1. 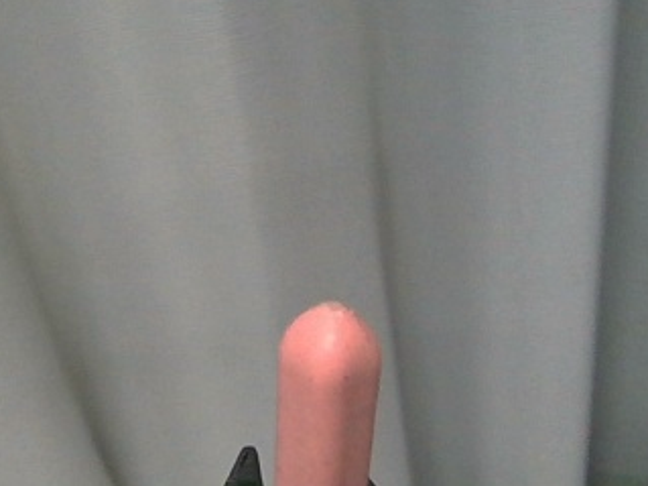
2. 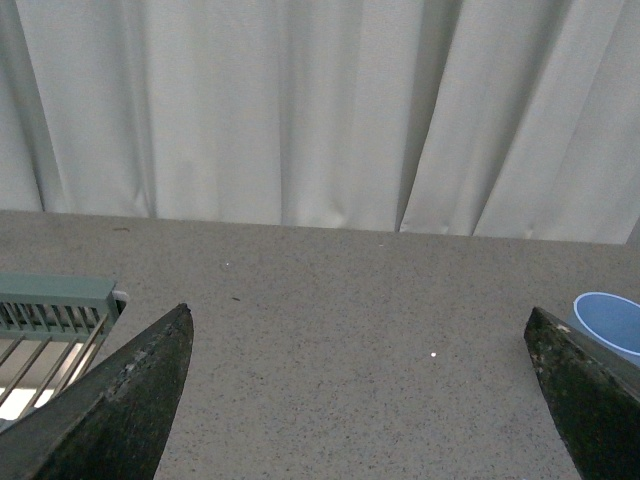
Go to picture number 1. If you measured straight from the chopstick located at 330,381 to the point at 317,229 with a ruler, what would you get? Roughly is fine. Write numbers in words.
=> Thirty-one centimetres.
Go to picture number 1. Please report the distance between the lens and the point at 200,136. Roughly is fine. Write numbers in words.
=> Thirty-four centimetres.
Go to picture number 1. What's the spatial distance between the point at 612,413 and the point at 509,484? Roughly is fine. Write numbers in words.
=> Ten centimetres.
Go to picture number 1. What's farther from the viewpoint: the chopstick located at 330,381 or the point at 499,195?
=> The point at 499,195.
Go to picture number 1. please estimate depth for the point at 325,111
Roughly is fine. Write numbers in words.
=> Thirty-five centimetres.
